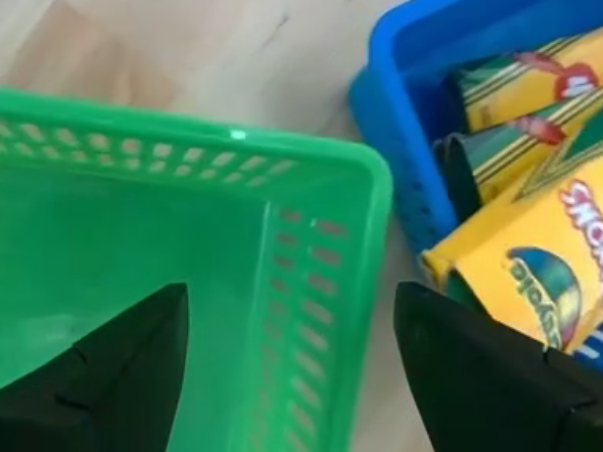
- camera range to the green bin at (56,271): 0.145m
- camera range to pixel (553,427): 0.065m
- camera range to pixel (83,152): 0.115m
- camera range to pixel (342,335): 0.113m
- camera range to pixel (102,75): 0.143m
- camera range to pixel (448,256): 0.101m
